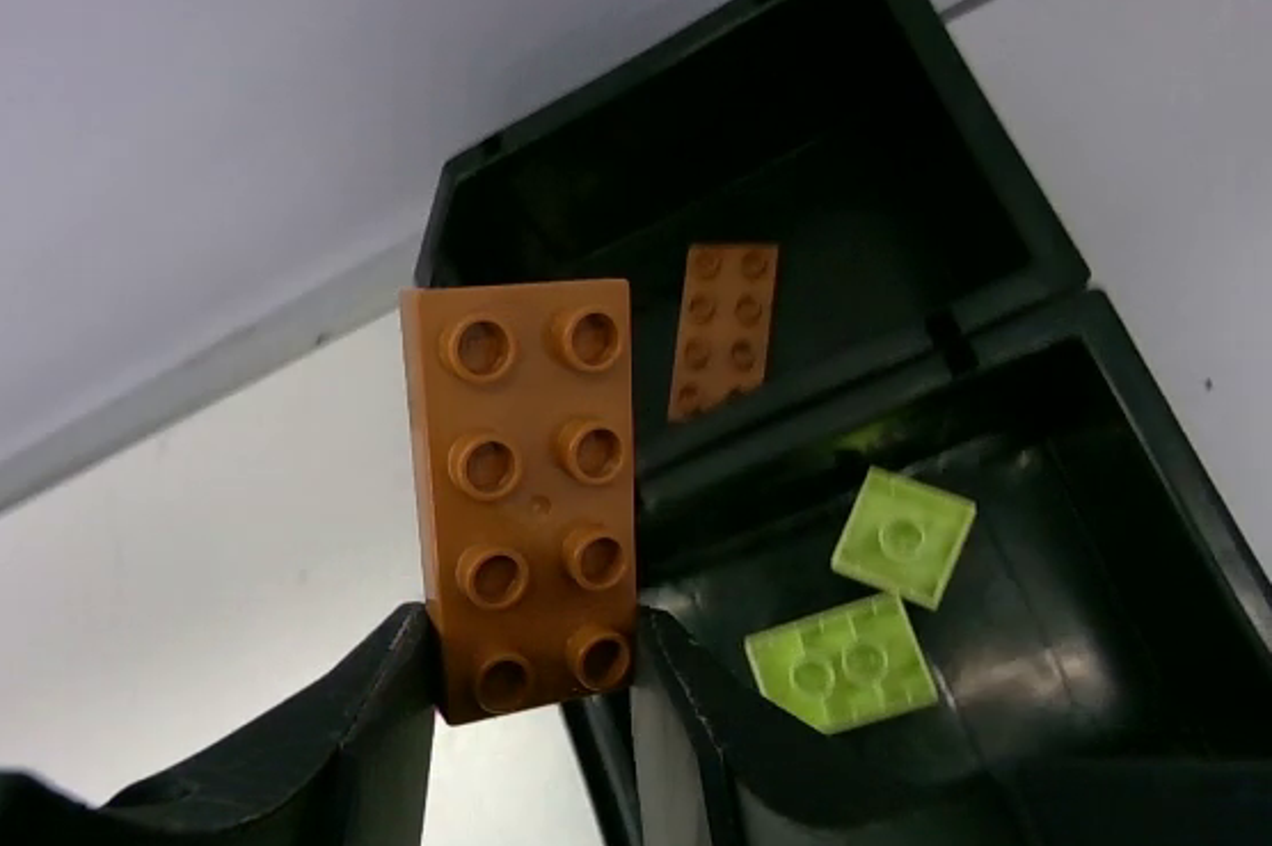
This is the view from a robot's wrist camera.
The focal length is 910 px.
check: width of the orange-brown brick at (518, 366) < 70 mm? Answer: yes
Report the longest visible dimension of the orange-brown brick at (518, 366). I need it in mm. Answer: 62
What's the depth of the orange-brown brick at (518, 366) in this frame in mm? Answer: 130
